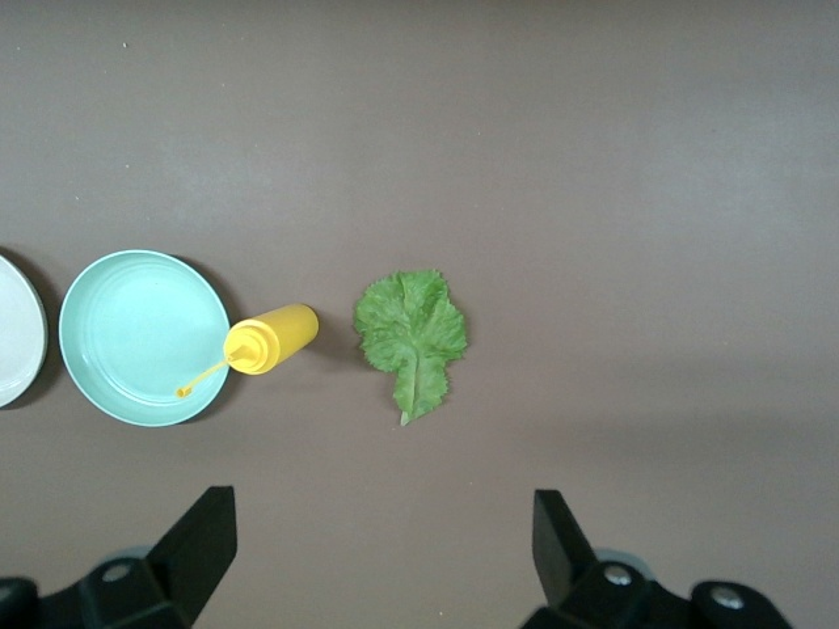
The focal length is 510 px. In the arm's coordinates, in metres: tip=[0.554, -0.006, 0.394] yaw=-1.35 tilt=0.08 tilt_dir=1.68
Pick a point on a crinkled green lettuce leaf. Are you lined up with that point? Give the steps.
Crinkled green lettuce leaf: at (413, 336)
Spot straight below the gripper: (437, 334)
Error right in the image ≈ -0.025 m
Error up in the image ≈ -0.003 m
Image right, in the arm's axes = (cos(yaw), sin(yaw)) = (cos(-1.35), sin(-1.35)) = (0.219, -0.976)
Image up, in the arm's axes = (-sin(yaw), cos(yaw)) = (0.976, 0.219)
Move = error right · image right + error up · image up = -0.025 · (0.219, -0.976) + (-0.003) · (0.976, 0.219) = (-0.008, 0.024) m
Target = tip + move = (0.554, -0.006) + (-0.008, 0.024) = (0.546, 0.018) m
Distance to move = √((-0.008)² + 0.024²) = 0.025 m
Lined up (within 0.02 m)? 0.025 ≥ 0.02, so no
